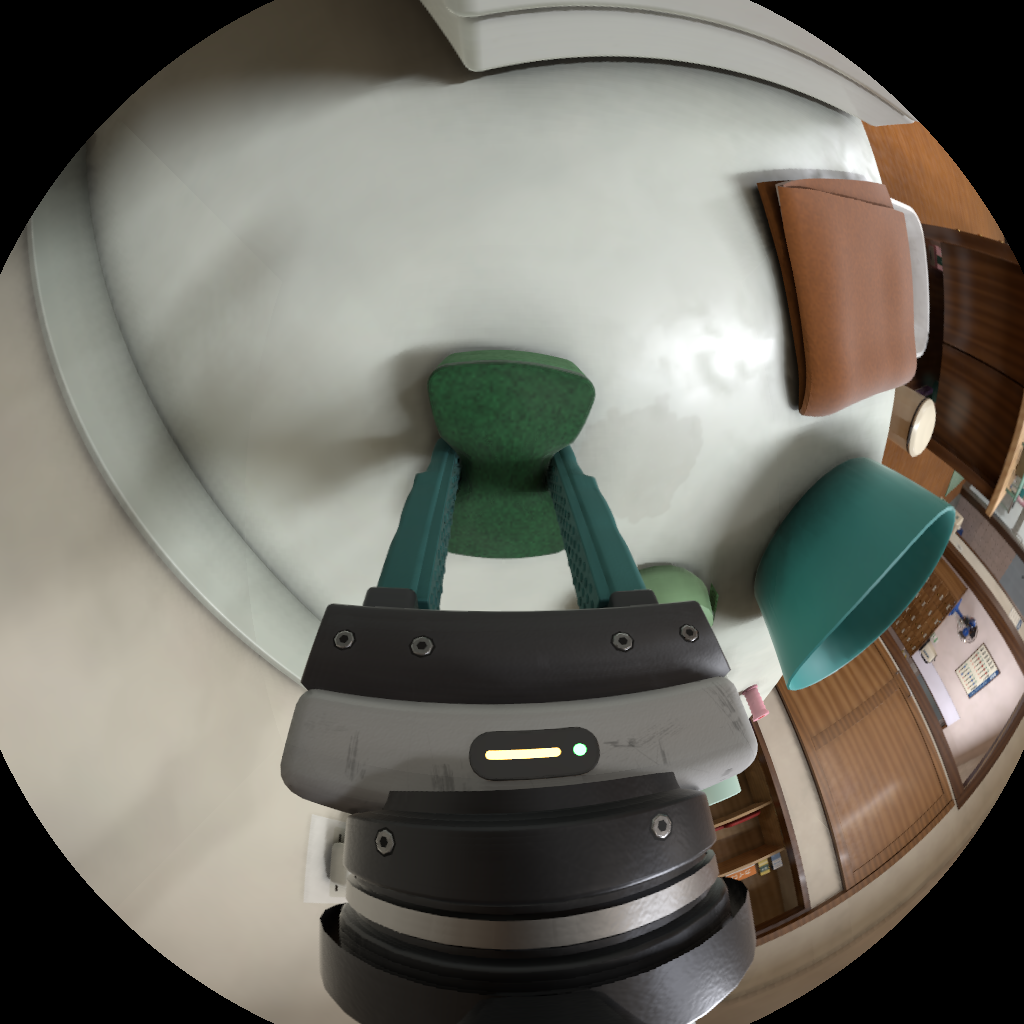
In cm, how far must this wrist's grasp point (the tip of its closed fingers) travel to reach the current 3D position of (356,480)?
8.5

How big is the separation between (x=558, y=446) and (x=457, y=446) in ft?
0.138

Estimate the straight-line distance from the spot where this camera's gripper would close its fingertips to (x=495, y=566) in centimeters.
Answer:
8.5

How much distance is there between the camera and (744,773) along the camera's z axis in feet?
4.900

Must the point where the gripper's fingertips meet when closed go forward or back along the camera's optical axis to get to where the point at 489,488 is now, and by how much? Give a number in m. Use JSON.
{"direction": "back", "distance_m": 0.018}

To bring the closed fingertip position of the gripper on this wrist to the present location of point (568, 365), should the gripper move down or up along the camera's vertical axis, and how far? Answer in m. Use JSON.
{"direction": "up", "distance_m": 0.032}

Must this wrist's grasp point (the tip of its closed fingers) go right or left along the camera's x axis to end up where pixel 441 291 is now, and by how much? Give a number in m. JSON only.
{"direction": "left", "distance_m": 0.026}

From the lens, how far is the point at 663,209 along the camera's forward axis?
0.101m

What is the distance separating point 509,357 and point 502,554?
94mm

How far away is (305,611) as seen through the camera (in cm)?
23.7

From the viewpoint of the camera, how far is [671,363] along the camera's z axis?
0.148 metres

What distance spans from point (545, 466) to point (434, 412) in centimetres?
5.3

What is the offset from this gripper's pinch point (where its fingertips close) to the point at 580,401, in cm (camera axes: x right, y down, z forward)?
(3.1, -1.4, -3.9)

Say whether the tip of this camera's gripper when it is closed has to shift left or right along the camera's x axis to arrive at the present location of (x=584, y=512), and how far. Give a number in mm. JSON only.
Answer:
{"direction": "right", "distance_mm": 28}

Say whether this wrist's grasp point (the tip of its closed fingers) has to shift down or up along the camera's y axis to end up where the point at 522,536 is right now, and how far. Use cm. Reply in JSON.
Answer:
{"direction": "down", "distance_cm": 4.1}

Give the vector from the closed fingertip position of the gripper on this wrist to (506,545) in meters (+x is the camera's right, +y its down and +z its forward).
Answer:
(0.002, 0.046, 0.001)

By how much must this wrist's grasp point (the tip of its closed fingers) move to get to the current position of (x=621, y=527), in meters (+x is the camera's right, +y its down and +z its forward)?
(0.074, 0.039, 0.042)

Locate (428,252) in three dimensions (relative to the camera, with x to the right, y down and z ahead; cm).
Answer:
(-3.6, -11.2, 11.4)

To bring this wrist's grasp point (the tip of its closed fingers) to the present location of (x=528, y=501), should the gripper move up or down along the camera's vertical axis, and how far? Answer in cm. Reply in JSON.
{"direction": "down", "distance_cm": 2.5}

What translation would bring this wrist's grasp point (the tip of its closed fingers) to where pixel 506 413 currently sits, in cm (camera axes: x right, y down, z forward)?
(0.2, -0.9, -3.8)
